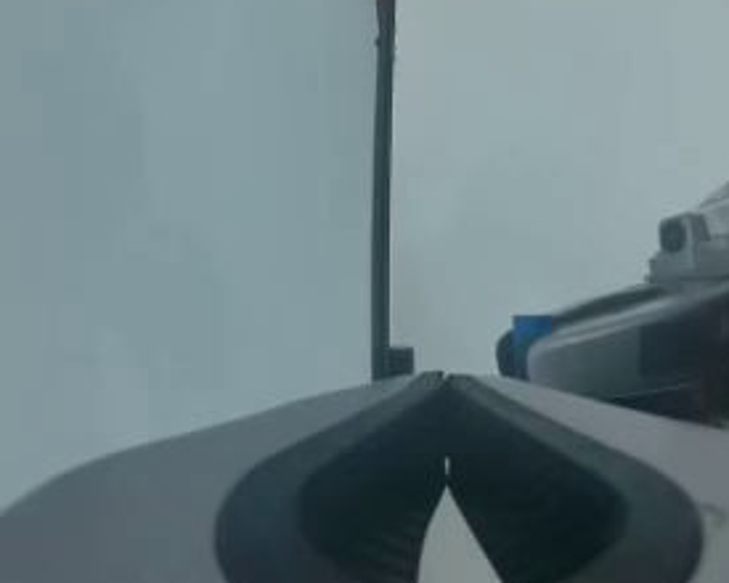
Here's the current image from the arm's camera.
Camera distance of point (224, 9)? 167mm.
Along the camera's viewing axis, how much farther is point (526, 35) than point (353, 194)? 408mm.
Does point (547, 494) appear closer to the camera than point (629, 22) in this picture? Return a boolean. True
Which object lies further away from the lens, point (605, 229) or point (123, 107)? Point (605, 229).
